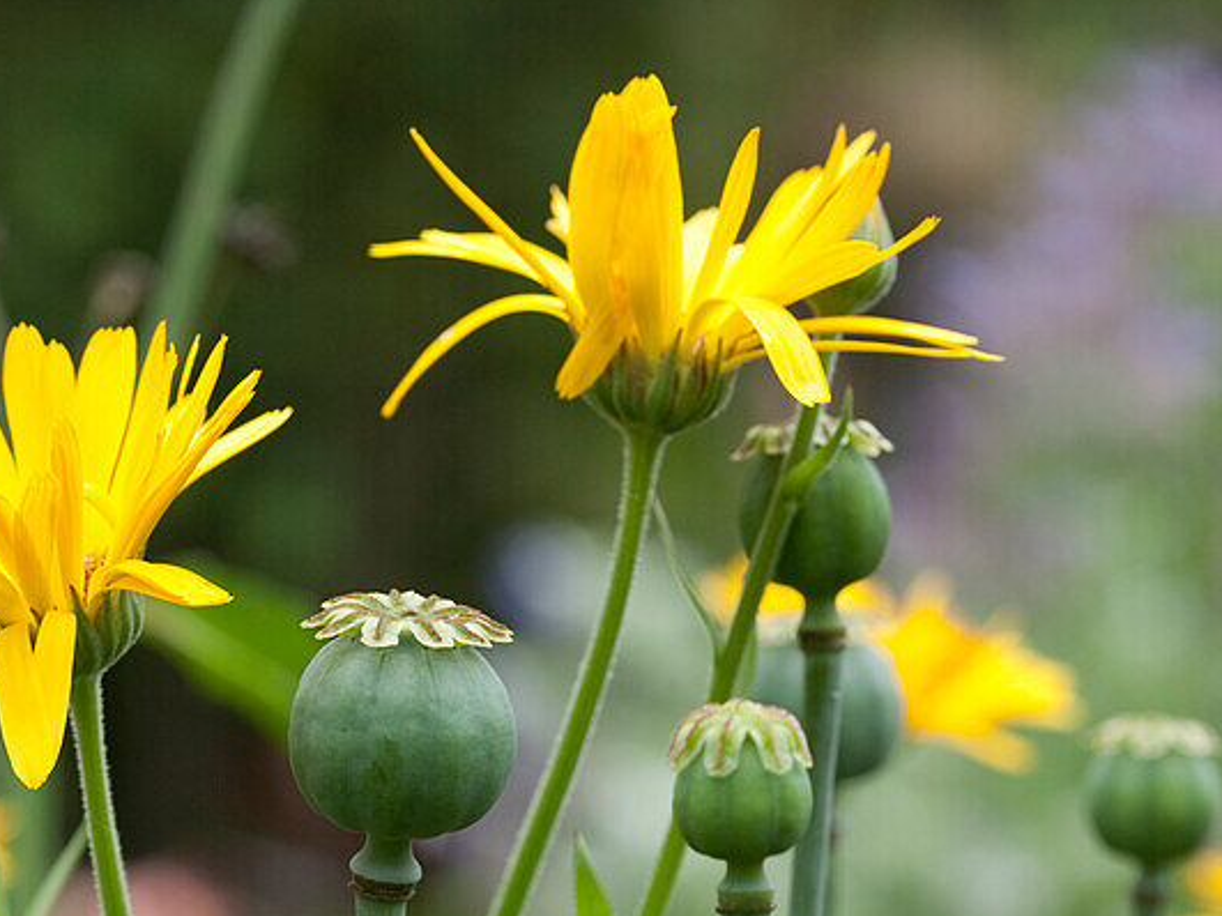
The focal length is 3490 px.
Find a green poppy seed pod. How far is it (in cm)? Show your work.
Position in the image: (401, 716)
Endpoints: (399, 590), (406, 841)
Span in the image = sqrt((406 - 399)**2 + (841 - 590)**2) = 251 px
Physical span ~ 3.1 cm
Distance = focal length * physical span / span in the image = 3490 * 3.1 / 251 = 43.1 cm
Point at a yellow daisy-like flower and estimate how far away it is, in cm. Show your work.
Position in the image: (684, 263)
Endpoints: (371, 247), (974, 339)
Span in the image = sqrt((974 - 371)**2 + (339 - 247)**2) = 610 px
Physical span ~ 7.9 cm
Distance = focal length * physical span / span in the image = 3490 * 7.9 / 610 = 45.2 cm
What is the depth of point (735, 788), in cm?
43.5
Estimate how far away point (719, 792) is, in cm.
43.4
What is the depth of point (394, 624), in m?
0.430
